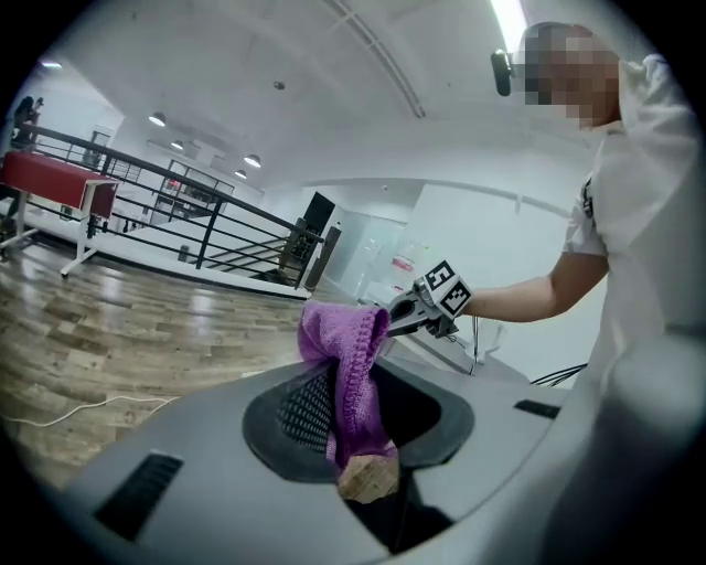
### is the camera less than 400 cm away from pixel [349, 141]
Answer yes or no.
Yes.

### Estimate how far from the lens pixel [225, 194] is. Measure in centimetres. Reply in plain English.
From where the picture was taken, pixel [225, 194] is about 146.7 cm away.

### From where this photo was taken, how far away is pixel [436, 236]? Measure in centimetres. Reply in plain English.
In camera coordinates, pixel [436, 236] has a depth of 152.7 cm.

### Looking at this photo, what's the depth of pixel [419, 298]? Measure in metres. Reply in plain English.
Pixel [419, 298] lies at roughly 0.323 m from the camera.

